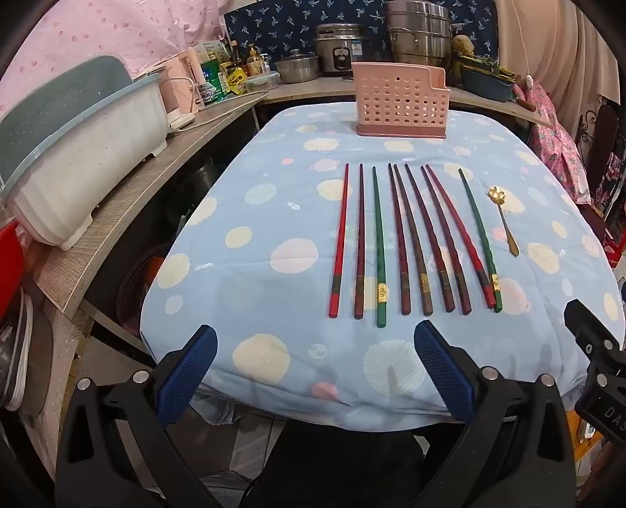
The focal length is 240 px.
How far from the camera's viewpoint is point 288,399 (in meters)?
0.162

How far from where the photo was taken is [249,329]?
19.6cm

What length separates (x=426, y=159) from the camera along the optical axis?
0.336 m

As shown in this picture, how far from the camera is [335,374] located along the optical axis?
0.535 feet

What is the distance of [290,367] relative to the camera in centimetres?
17.1

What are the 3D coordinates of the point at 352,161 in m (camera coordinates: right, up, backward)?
(0.059, 0.141, -0.349)

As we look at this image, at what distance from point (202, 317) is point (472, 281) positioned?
0.862 feet

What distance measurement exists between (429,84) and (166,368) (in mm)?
494

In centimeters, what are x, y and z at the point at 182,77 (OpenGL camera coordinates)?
(-41.7, 55.8, -52.2)

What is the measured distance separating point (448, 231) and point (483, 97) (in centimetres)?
79.0

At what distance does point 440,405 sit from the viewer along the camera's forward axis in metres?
0.134

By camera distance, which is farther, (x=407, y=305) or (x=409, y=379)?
(x=407, y=305)

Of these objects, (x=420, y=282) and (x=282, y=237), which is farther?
(x=282, y=237)

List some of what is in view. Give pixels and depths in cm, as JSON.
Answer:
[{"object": "pink holder", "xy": [401, 100], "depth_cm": 34.7}, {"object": "table", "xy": [254, 219], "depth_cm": 29.0}, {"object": "chopsticks", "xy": [400, 239], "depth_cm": 23.8}]

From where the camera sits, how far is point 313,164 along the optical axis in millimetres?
354

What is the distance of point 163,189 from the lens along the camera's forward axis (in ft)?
2.087

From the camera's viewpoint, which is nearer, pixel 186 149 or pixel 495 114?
pixel 186 149

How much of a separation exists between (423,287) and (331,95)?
0.674 meters
